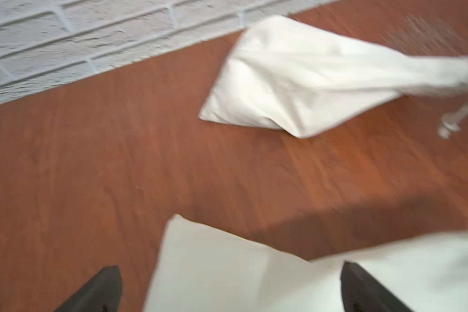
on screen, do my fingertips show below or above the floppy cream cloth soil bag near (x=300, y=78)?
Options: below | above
below
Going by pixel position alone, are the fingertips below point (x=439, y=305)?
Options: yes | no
no
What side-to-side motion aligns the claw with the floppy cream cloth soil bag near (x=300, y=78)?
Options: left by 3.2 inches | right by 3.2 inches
right by 3.2 inches
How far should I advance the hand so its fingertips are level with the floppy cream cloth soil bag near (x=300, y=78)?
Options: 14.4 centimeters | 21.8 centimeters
21.8 centimeters
